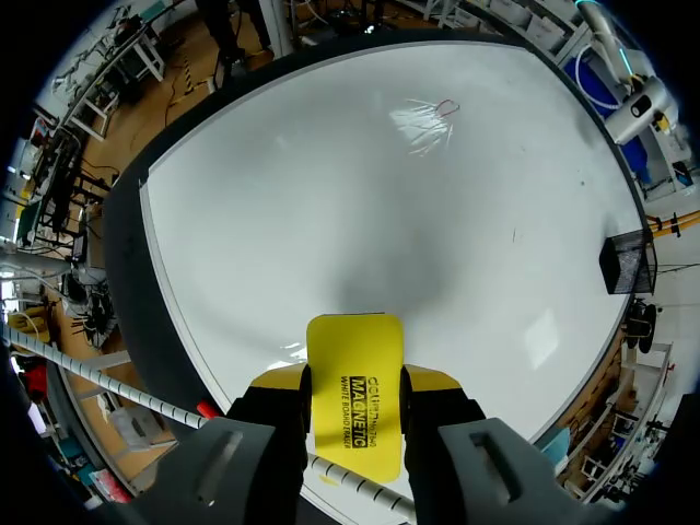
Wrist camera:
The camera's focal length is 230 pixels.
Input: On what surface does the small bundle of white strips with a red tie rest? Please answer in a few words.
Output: On the white board
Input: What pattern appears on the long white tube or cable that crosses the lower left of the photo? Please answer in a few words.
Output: Dark stripes at intervals
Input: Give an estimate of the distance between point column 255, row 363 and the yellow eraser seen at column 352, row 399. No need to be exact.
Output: Looks like 12 centimetres.
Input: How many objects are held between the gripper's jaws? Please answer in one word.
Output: One
